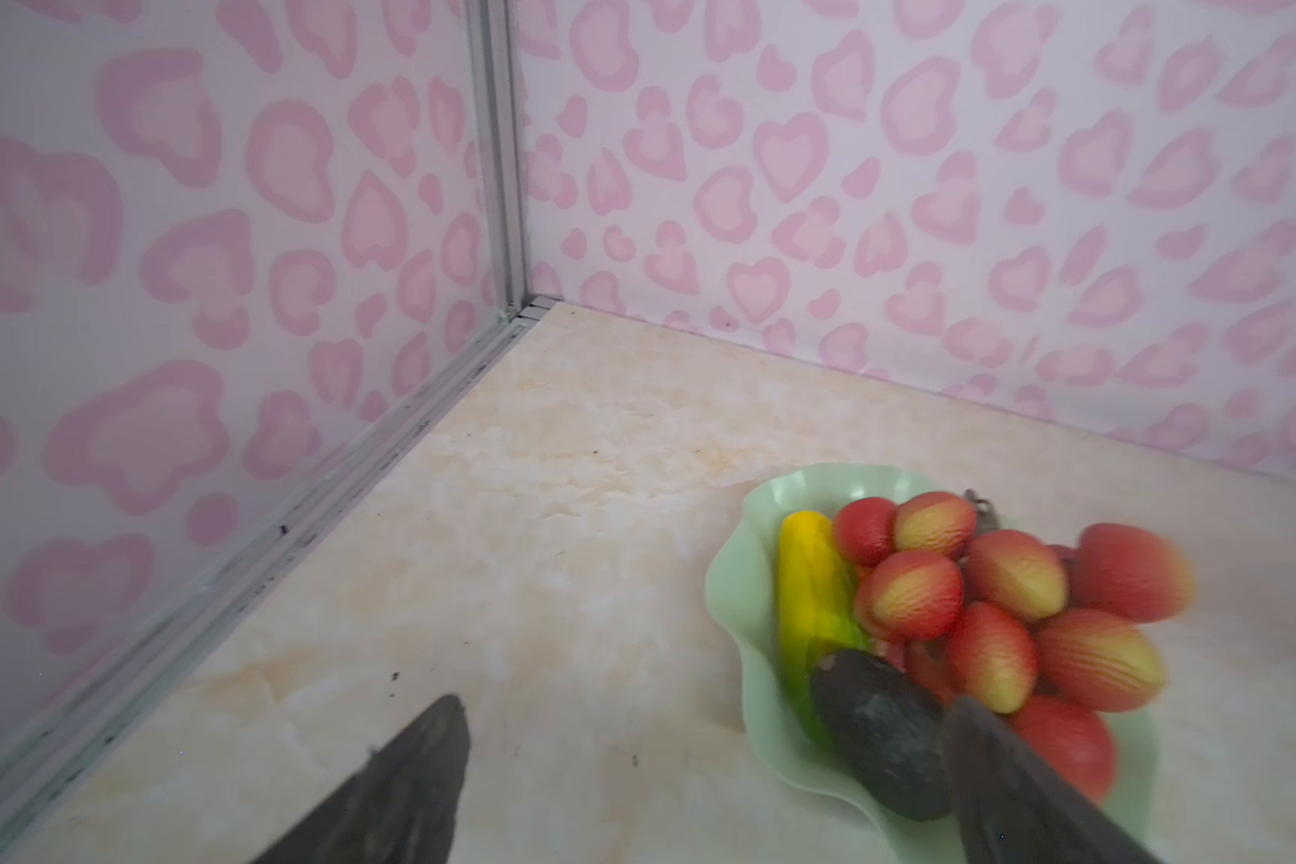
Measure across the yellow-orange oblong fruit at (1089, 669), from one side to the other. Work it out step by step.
True size ≈ 3.8 cm
Opposite edges: (1065, 694), (1134, 625)
Apparent size = √((1134 - 1065)² + (694 - 625)²) = 98 px
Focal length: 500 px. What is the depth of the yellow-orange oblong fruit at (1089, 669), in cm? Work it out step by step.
Depth = focal length · true size / apparent size = 500 · 3.8 / 98 = 19.4 cm
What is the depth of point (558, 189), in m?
0.570
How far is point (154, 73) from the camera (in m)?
0.265
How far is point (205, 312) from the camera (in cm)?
31.4
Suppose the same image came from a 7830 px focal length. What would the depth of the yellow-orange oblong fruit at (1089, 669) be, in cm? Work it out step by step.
Depth = focal length · true size / apparent size = 7830 · 3.8 / 98 = 303.6 cm
